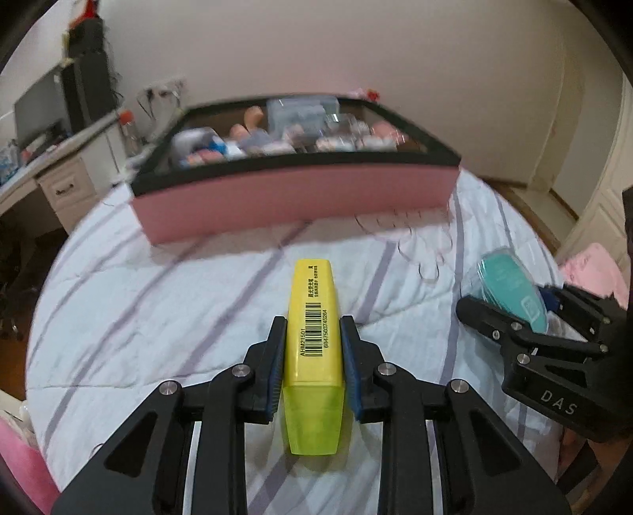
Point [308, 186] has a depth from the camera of 16.9 cm.
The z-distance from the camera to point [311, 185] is 16.9 cm.
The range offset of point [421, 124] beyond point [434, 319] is 123.4 cm.
